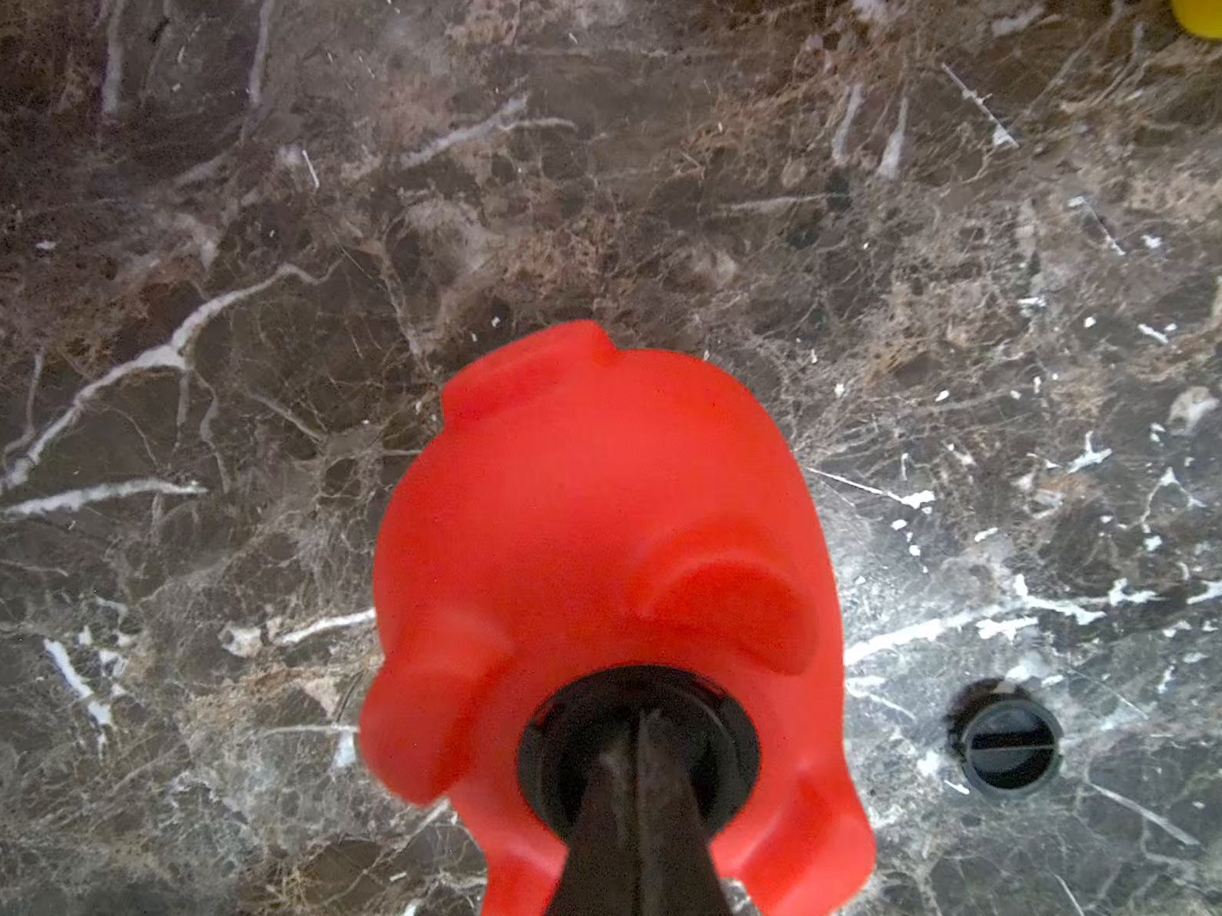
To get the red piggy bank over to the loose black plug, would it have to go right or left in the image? right
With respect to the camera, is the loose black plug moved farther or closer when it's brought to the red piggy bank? closer
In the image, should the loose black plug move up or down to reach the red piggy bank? up
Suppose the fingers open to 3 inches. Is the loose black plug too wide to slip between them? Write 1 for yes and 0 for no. 0
